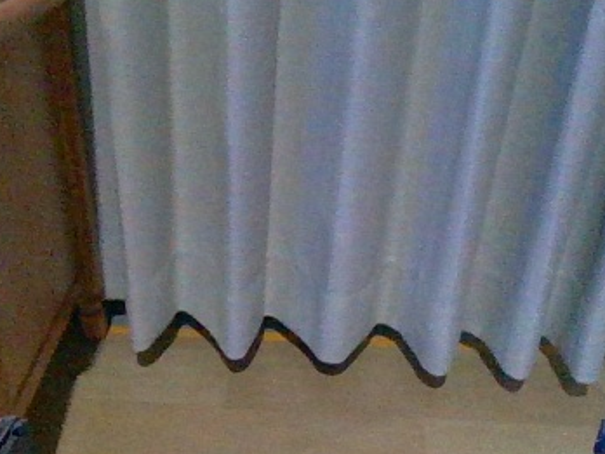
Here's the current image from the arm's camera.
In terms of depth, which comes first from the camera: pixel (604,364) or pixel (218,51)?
pixel (218,51)
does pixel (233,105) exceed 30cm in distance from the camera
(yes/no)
yes
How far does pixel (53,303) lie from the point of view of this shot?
75.1cm
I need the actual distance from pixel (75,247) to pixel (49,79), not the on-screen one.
21.5cm
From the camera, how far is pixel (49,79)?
75.4cm
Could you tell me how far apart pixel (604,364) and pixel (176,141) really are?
69.6cm
